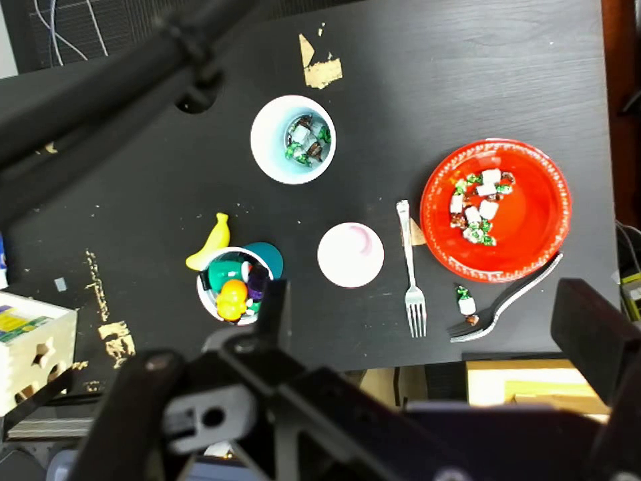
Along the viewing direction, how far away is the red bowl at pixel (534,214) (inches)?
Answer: about 24.6 inches
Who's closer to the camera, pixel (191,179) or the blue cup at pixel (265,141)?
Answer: the blue cup at pixel (265,141)
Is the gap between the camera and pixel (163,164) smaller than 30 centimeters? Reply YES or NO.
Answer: NO
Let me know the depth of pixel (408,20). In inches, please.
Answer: about 24.2 inches
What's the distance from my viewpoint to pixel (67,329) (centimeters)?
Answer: about 76.7 centimeters
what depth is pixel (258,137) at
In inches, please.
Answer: about 22.4 inches
